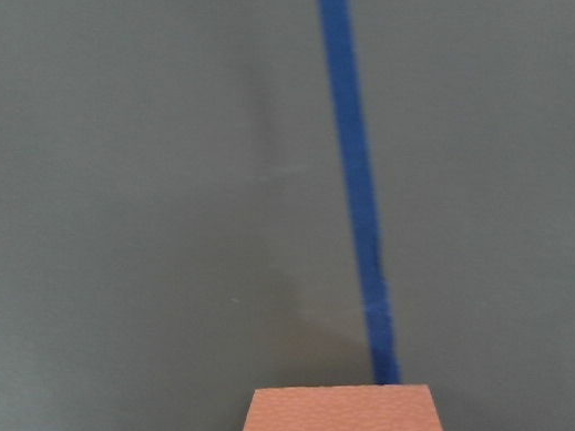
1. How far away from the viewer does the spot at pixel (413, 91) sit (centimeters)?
17.8 cm.
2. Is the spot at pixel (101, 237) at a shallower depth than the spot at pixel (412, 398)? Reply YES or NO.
NO.
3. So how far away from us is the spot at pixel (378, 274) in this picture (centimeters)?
18.8 cm.
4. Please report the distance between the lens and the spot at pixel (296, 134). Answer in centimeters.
18.1 cm.
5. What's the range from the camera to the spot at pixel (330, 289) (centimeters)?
19.0 cm.
